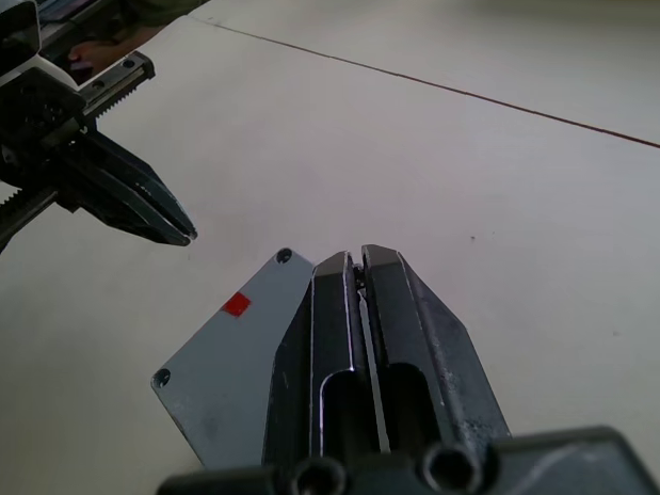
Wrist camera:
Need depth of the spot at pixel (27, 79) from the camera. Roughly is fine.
around 16 cm
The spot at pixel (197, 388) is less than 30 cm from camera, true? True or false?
true
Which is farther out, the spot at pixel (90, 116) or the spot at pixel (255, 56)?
the spot at pixel (255, 56)
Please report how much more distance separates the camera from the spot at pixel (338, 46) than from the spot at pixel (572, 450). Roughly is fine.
around 33 cm
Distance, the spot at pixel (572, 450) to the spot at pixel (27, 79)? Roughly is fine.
around 21 cm
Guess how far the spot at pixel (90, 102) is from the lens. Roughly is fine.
around 18 cm
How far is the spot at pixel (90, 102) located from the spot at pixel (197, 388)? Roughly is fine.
around 14 cm
